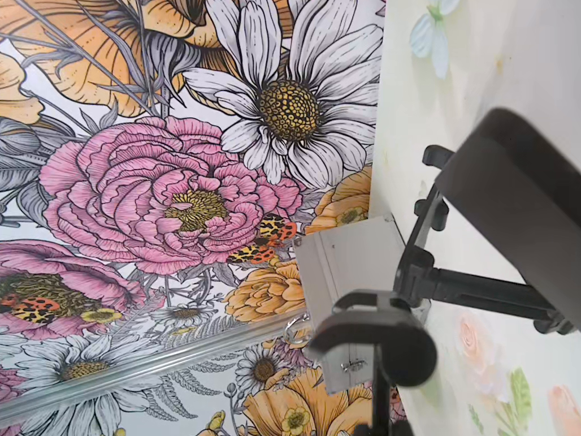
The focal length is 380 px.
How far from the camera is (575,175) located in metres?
0.075

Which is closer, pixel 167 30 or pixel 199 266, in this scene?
pixel 167 30

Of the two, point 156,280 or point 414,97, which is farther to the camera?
point 156,280

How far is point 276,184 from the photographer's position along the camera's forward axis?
2.073 ft

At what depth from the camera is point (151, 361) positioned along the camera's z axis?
101.4 centimetres

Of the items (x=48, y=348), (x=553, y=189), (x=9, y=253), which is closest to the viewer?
(x=553, y=189)

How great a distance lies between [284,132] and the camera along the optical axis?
21.79 inches

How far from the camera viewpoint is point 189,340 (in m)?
1.000

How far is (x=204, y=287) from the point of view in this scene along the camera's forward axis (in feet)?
2.718

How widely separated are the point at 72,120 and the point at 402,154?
14.98 inches

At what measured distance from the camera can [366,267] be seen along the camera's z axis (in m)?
0.525

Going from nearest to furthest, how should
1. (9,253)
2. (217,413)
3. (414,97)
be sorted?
(414,97), (9,253), (217,413)

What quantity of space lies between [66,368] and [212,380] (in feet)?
0.973

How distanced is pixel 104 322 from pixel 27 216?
0.320 metres

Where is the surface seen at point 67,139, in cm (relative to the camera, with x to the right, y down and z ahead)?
(-24.3, -8.4, 51.0)

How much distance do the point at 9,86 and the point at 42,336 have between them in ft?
1.716

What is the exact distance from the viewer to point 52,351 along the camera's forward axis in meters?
0.884

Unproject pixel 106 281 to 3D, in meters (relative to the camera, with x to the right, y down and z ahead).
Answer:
(-0.296, 0.101, 0.741)

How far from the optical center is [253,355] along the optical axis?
100.6cm

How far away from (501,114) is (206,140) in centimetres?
49.2

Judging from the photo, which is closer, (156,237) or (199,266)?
(156,237)

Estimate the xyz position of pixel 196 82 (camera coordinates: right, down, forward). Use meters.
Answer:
(-0.100, -0.146, 0.478)

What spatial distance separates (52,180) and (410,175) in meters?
0.443
